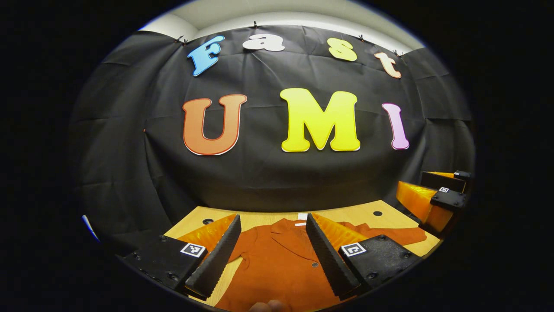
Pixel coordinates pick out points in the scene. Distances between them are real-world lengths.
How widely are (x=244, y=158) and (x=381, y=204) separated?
30.55 inches

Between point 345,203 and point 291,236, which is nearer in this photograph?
point 291,236

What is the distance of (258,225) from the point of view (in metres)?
0.514

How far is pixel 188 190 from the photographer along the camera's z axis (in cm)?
61.1

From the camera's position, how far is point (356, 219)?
48.3cm

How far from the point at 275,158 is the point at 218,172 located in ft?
0.845

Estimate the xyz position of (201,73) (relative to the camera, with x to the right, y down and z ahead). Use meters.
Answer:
(-0.394, -0.518, 0.527)

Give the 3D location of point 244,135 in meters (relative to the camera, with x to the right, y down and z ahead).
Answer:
(-0.125, -0.108, 0.536)

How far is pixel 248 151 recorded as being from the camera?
21.20 inches

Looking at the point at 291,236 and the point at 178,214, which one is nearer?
the point at 291,236

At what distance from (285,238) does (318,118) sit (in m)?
0.538

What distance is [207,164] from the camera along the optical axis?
1.811 feet

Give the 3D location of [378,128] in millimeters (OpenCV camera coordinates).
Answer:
(488, -167, 506)

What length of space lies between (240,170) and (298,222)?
35.0 centimetres

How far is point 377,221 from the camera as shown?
42.9cm

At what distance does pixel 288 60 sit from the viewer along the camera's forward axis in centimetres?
51.6

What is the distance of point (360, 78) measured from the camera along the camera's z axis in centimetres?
50.4

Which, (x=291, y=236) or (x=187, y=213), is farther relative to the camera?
(x=187, y=213)

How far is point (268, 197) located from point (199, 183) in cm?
33.9

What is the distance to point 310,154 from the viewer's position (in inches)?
20.88

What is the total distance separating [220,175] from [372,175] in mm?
707
